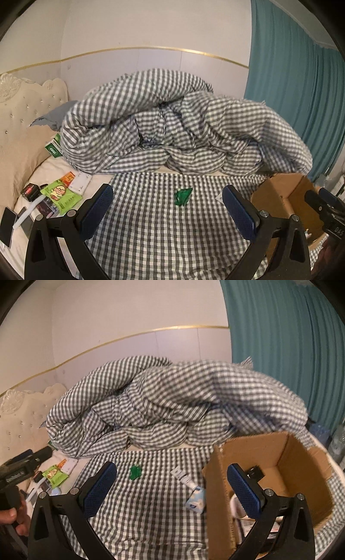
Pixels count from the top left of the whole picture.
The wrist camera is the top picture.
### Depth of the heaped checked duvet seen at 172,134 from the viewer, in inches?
19.1 in

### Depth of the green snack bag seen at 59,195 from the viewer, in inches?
12.1 in

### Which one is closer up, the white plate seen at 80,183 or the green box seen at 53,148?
the white plate

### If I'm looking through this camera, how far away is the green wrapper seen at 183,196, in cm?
39.8 cm

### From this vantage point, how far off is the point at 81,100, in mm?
307 mm

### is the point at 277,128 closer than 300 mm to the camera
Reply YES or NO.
NO

